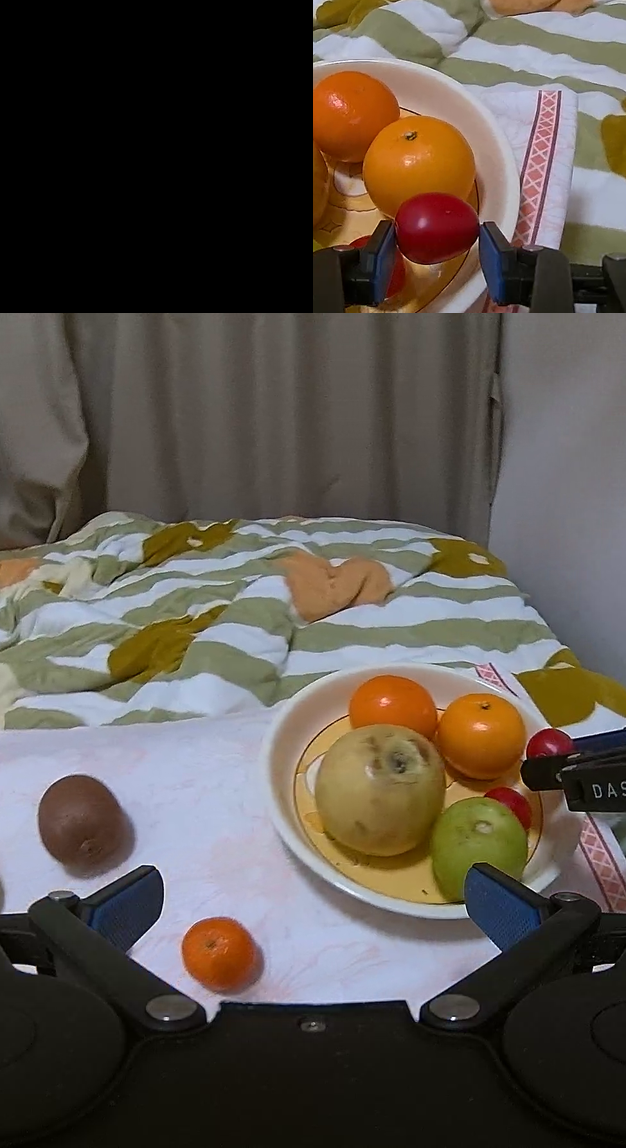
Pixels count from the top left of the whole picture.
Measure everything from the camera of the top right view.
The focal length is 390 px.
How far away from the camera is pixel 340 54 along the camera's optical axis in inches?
21.39

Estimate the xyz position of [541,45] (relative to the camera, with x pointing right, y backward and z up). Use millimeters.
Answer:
(123, -642, 185)

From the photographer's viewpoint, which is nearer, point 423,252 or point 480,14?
point 423,252

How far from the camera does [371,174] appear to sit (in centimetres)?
19.7

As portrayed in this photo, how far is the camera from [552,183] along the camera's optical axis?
9.35 inches

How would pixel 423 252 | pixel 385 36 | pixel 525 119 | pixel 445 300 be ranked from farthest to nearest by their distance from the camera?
1. pixel 385 36
2. pixel 525 119
3. pixel 445 300
4. pixel 423 252

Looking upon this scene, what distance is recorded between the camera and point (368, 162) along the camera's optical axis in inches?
7.87

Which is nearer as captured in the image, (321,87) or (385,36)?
(321,87)

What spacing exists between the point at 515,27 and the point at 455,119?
48.2 cm

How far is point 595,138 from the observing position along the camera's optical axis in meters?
0.423

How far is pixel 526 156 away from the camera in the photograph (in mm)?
254

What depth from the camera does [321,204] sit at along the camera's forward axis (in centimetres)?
19.1

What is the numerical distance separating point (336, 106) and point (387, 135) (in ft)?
0.135

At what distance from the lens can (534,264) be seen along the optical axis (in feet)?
0.341

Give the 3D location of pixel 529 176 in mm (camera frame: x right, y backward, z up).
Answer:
(37, -242, -13)

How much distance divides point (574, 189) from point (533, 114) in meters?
0.133

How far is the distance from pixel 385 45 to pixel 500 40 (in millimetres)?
206
